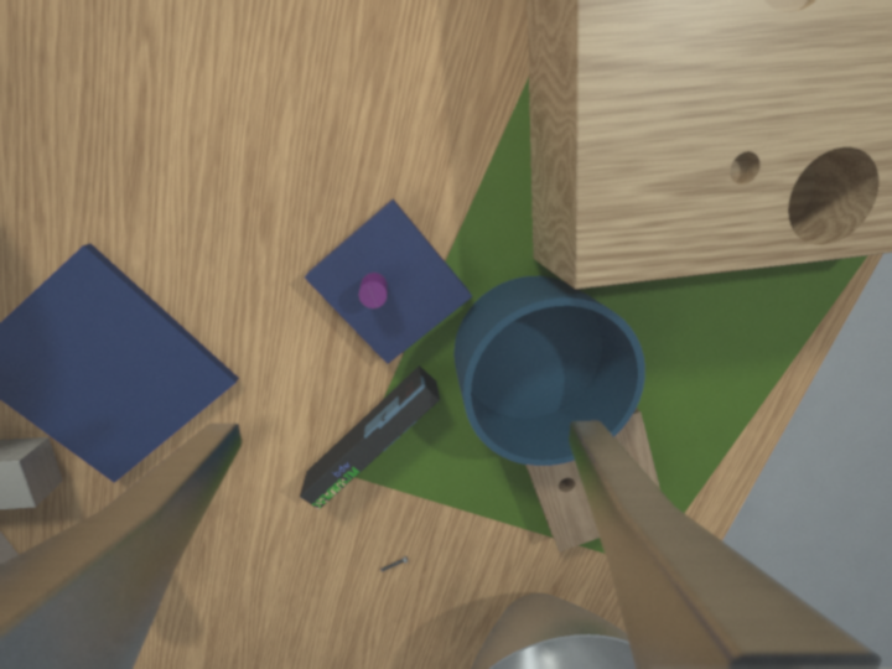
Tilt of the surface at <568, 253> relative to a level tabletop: 90°
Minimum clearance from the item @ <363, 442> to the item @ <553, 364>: 1.3 centimeters
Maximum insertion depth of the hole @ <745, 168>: 0.7 centimeters
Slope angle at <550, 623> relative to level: 64°
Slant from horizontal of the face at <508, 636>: 62°
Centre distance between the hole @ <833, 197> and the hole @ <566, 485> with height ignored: 20.0 centimeters
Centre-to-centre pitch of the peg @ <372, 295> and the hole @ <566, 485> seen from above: 17.5 centimeters
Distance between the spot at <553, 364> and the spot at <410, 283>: 10.2 centimeters
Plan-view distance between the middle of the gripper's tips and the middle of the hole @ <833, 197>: 19.4 centimeters
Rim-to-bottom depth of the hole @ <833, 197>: 3.5 centimeters
